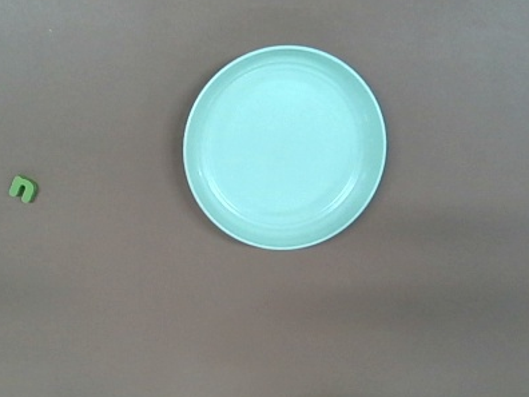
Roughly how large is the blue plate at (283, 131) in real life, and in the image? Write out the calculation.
Actual size ~ 19.9 cm
Opposite edges: (284, 46), (284, 249)
Size in the image = 249 - 46 = 203 px
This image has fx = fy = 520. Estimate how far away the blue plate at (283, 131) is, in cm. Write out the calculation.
Distance from the camera = focal length * actual size / size in the image = 520 * 19.9 / 203 = 51.0 cm
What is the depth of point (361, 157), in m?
0.520
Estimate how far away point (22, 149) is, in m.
0.536
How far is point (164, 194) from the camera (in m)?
0.548
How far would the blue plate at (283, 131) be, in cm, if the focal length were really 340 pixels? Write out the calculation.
Distance from the camera = focal length * actual size / size in the image = 340 * 19.9 / 203 = 33.3 cm
